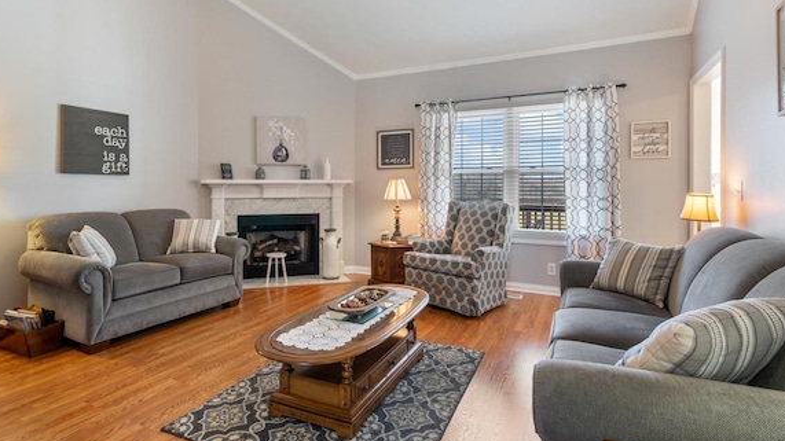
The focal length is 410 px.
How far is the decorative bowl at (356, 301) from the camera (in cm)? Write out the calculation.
Opposite edges: (337, 312), (389, 287)
Actual size ≈ 35.1 cm
Size in pixels = √((389 − 337)² + (312 − 287)²) = 58 px
Depth = focal length × actual size / size in pixels = 410 × 35.1 / 58 = 248.1 cm
